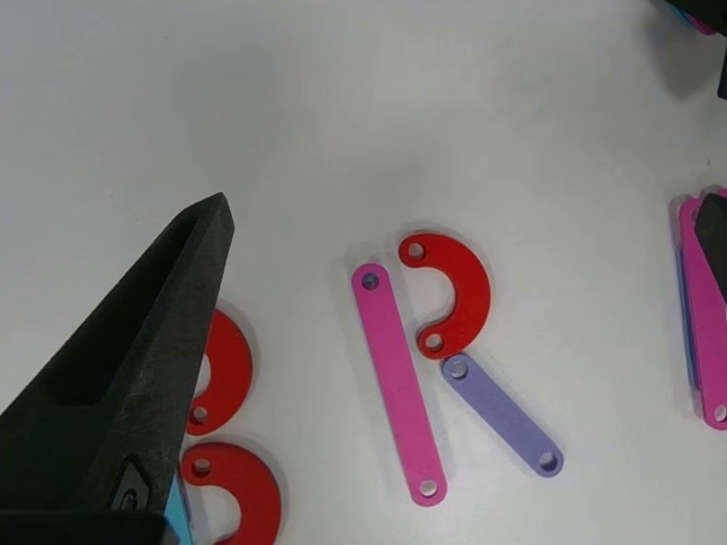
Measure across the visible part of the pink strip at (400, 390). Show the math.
Real size ~ 13.1 cm
Edges: (366, 265), (432, 505)
Apparent size = sqrt((432 - 366)**2 + (505 - 265)**2) = 249 px
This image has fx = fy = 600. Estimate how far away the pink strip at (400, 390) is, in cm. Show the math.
Depth = focal length * real size / apparent size = 600 * 13.1 / 249 = 31.6 cm
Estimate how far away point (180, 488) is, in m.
0.306
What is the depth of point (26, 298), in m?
0.312
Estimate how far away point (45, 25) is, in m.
0.322
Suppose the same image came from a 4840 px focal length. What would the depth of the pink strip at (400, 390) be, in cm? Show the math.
Depth = focal length * real size / apparent size = 4840 * 13.1 / 249 = 254.6 cm
